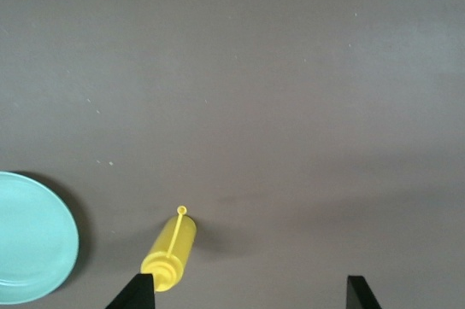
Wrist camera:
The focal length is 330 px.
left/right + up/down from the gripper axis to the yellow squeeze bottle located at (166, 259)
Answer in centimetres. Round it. The sideways and vertical offset from the gripper's axis to the yellow squeeze bottle located at (166, 259) is 11 centimetres left and 7 centimetres down.
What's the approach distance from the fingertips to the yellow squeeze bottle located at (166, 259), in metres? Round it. The yellow squeeze bottle located at (166, 259) is 0.20 metres ahead.
